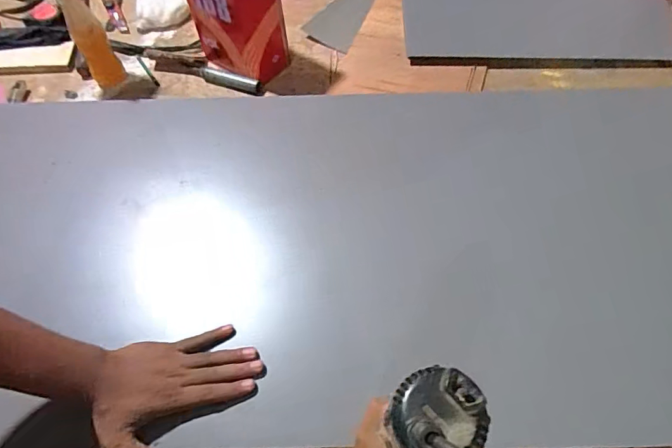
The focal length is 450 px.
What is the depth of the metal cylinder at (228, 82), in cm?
88.4
